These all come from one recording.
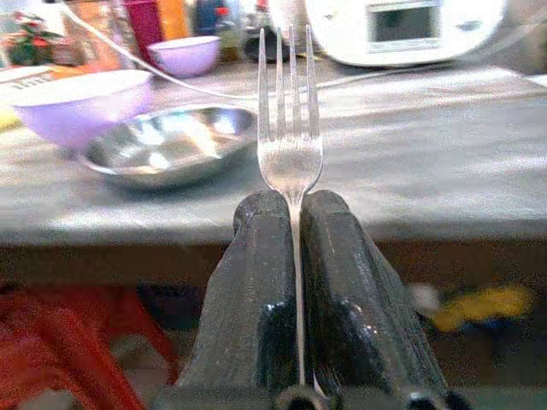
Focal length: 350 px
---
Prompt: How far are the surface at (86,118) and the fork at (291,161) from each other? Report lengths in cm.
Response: 26.5cm

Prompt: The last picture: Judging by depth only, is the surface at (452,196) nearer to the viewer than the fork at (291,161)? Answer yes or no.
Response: no

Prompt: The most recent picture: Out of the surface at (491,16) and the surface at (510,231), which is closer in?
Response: the surface at (510,231)

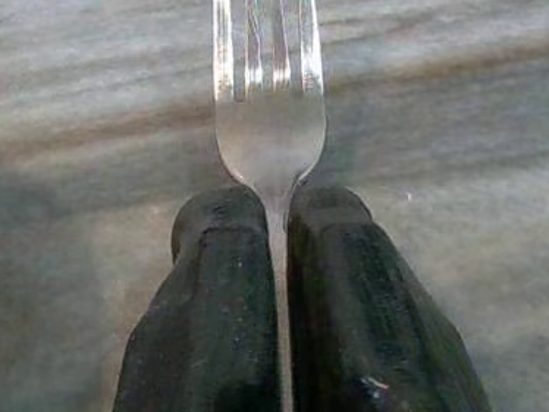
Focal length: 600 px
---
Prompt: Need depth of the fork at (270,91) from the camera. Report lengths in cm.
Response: 13.7cm

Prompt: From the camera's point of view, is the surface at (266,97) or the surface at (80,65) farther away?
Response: the surface at (80,65)

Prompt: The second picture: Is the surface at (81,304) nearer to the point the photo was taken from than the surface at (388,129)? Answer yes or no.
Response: yes

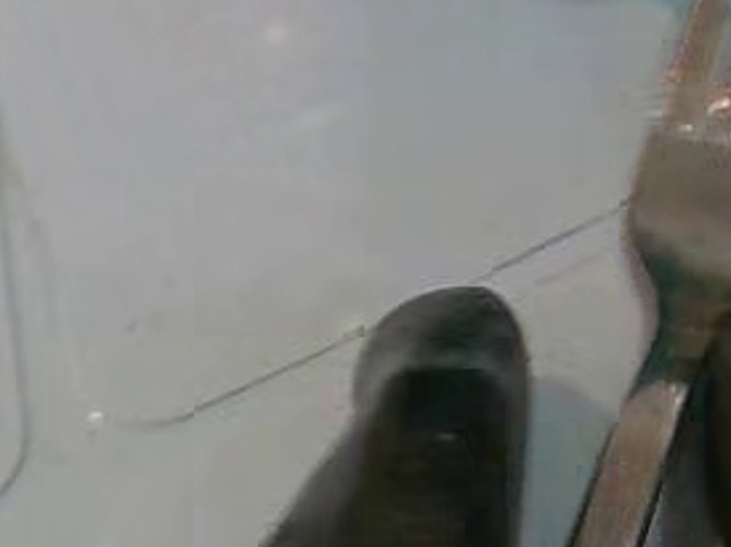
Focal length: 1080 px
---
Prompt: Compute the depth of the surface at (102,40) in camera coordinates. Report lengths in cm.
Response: 16.6cm

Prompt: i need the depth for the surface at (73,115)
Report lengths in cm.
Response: 15.4cm

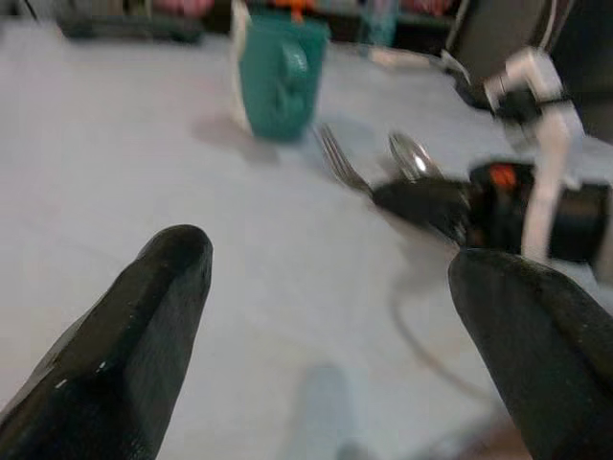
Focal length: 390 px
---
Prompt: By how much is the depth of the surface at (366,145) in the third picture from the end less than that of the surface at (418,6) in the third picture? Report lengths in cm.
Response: 3.6cm

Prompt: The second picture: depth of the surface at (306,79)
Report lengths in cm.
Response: 13.9cm

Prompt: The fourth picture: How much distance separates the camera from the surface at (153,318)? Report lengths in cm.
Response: 6.2cm

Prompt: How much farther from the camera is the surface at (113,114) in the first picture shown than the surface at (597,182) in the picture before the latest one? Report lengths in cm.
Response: 20.0cm

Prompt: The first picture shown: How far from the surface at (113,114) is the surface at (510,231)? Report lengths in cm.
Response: 32.6cm

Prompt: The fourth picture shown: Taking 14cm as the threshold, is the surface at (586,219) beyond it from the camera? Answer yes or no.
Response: yes

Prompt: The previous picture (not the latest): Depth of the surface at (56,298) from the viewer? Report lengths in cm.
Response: 13.2cm

